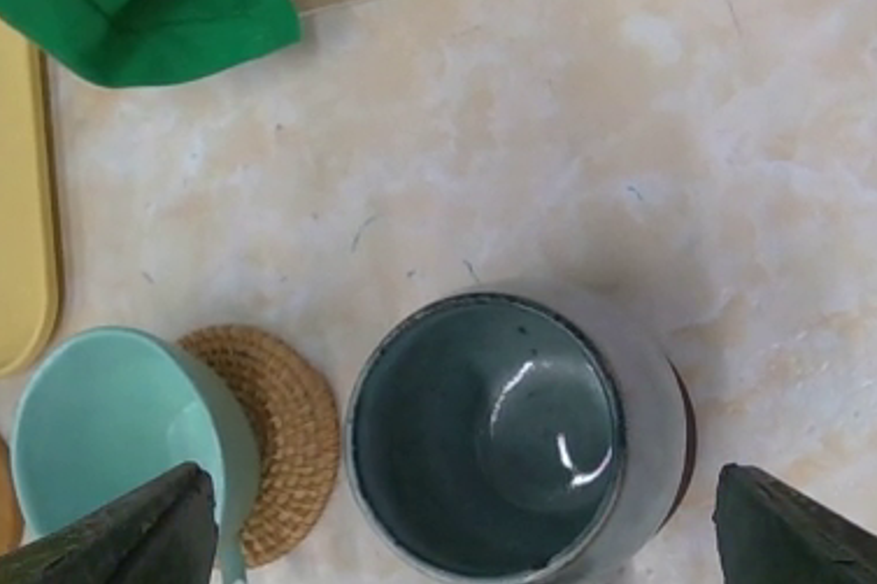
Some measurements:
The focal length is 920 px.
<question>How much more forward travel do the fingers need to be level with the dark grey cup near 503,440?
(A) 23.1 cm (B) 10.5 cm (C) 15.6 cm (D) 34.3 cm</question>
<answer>B</answer>
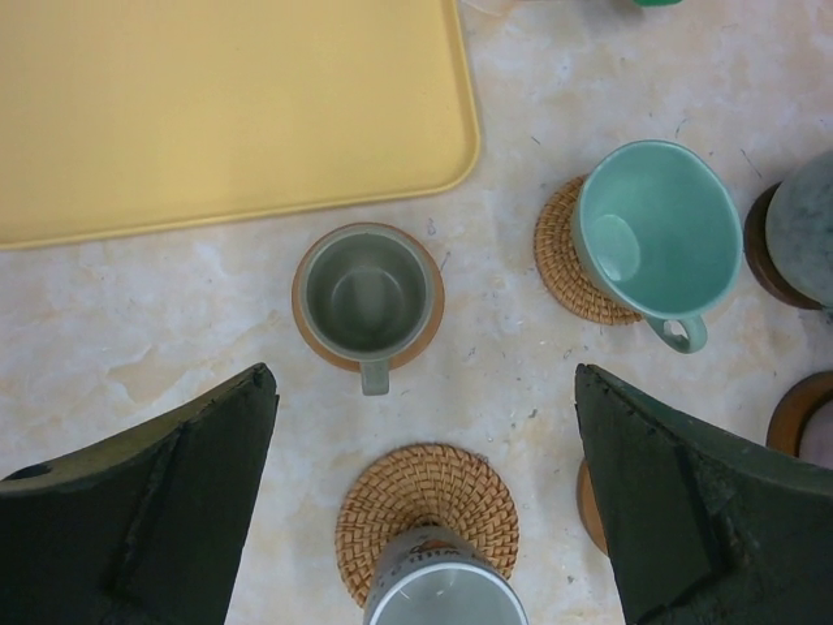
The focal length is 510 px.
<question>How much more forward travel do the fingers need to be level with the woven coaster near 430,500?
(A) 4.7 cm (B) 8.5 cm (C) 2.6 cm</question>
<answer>C</answer>
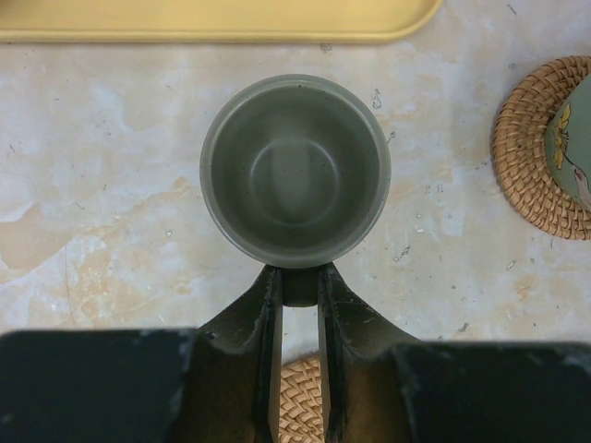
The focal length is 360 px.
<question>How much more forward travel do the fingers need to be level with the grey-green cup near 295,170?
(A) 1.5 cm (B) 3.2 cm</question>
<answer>B</answer>
